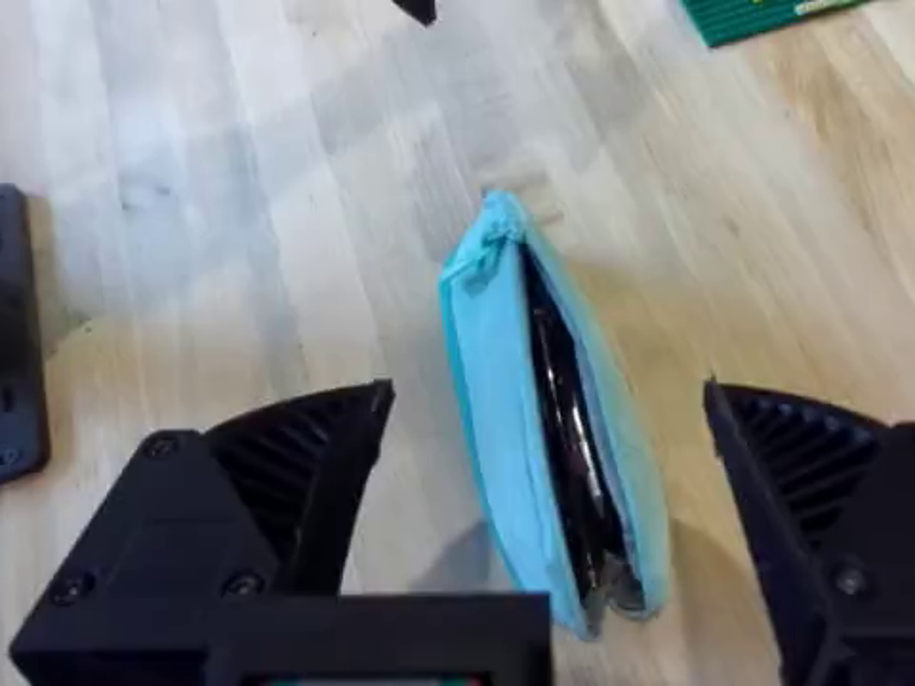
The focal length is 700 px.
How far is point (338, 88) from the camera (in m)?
0.50
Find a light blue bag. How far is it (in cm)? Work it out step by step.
Position in the image: (485, 313)
Edges: (474, 221), (612, 605)
Apparent size = √((612 − 474)² + (605 − 221)²) = 408 px
True size ≈ 21.2 cm
Depth = focal length × true size ÷ apparent size = 700 × 21.2 ÷ 408 = 36.4 cm
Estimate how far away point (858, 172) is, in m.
0.47
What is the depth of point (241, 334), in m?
0.43
